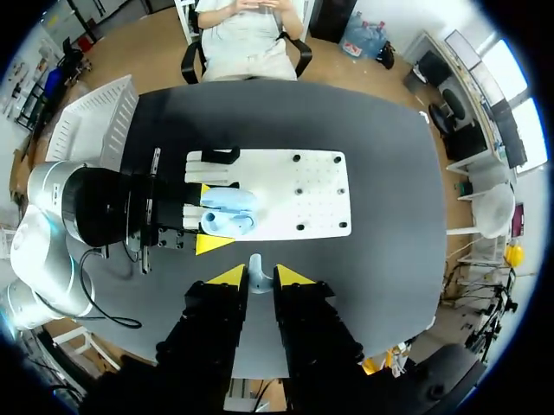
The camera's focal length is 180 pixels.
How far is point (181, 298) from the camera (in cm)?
27.9
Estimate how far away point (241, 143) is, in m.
0.33
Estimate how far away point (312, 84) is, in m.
0.36
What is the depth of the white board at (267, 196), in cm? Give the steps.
Physical size ≈ 15.6 cm
Opposite edges: (266, 150), (268, 240)
Size in the image = √((268 - 266)² + (240 - 150)²) = 90 px
Distance from the camera = focal length · physical size / size in the image = 180 · 15.6 / 90 = 31.2 cm
